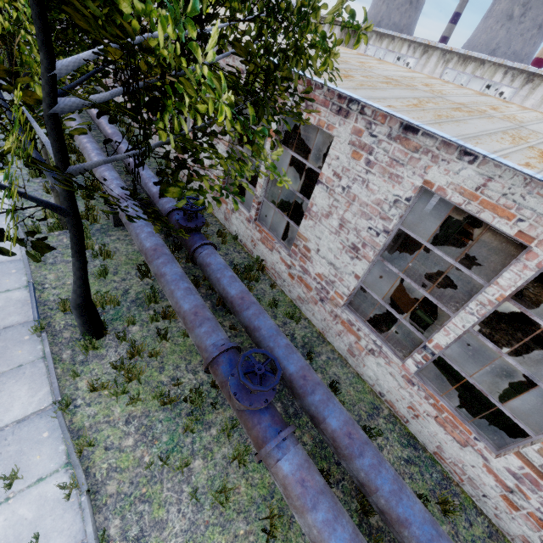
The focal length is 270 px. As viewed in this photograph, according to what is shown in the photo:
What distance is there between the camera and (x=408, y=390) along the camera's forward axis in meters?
5.64

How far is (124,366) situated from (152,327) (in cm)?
110

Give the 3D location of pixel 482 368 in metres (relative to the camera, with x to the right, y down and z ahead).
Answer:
(4.39, 2.02, 5.66)

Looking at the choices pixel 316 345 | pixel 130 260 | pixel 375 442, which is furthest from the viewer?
pixel 130 260

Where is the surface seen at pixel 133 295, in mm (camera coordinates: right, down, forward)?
(-3335, 585, 6566)

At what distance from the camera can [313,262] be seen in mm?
6809

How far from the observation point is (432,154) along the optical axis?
424 centimetres

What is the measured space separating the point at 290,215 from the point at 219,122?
6.57 m

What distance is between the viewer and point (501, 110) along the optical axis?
246 inches

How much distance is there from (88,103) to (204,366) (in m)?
3.89

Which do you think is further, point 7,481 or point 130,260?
point 130,260

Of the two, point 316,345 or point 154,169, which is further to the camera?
point 154,169

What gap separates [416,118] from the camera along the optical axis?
4352 millimetres

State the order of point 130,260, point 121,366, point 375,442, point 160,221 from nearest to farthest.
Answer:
point 160,221 < point 121,366 < point 375,442 < point 130,260

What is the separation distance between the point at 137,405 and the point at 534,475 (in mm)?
6639

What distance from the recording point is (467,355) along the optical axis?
19.3 feet

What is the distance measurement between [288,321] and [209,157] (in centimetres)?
481

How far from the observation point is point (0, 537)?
3.41 meters

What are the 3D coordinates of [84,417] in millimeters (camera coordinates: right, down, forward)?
(-3128, 2447, 4539)

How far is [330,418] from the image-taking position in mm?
4328

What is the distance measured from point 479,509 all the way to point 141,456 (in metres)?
6.20

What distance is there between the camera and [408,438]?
573 cm

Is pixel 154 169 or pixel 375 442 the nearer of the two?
pixel 375 442
